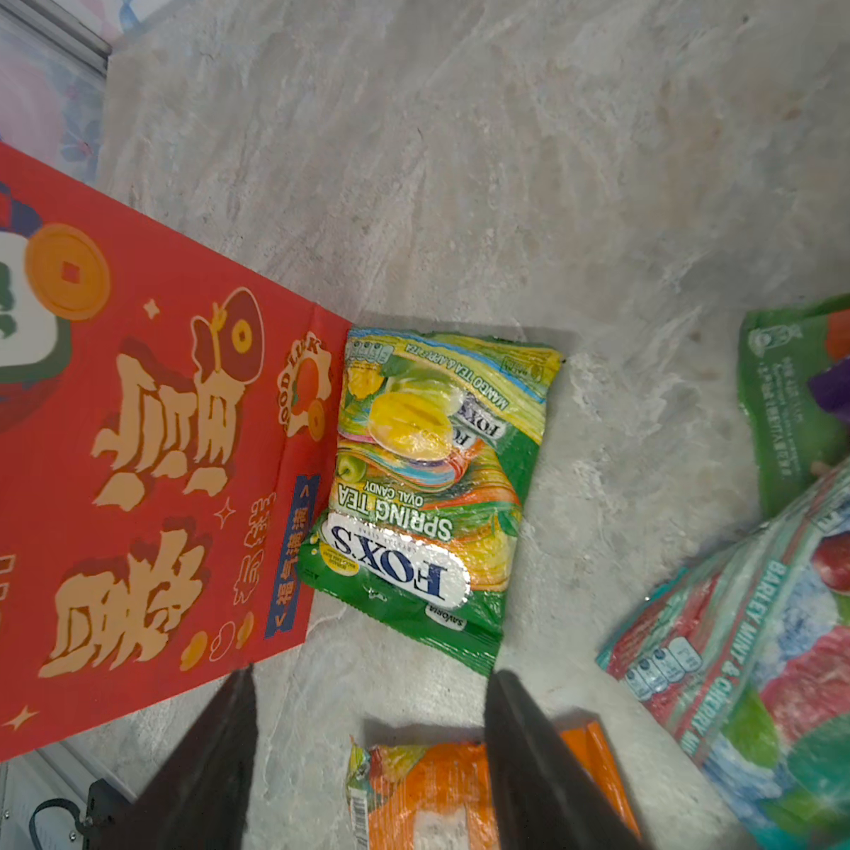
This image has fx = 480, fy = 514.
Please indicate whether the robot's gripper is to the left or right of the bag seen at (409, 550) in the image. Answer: left
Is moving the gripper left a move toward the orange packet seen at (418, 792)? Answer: no
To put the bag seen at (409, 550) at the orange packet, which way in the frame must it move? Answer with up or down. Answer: down
